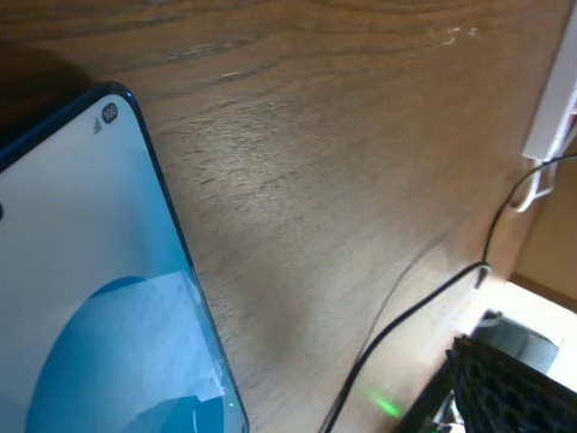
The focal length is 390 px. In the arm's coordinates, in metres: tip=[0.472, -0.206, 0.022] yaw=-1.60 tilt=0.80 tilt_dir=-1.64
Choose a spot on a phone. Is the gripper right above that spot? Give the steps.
Phone: at (55, 338)
Where the gripper would land: (188, 289)
Gap right in the image ≈ -0.040 m
Gap up in the image ≈ 0.018 m (measured in the arm's xy plane; from this camera angle, the point appears below the landing spot)
Image right, in the arm's axes = (cos(yaw), sin(yaw)) = (cos(-1.60), sin(-1.60)) = (-0.029, -1.000)
Image up, in the arm's axes = (-sin(yaw), cos(yaw)) = (1.000, -0.029)
Move = gap right × image right + gap up × image up = -0.040 × (-0.029, -1.000) + 0.018 × (1.000, -0.029) = (0.019, 0.039) m
Target = tip + move = (0.472, -0.206) + (0.019, 0.039) = (0.491, -0.167) m
Length of the move = √(0.019² + 0.039²) = 0.043 m
Lined up (within 0.02 m)? 0.043 ≥ 0.02, so no
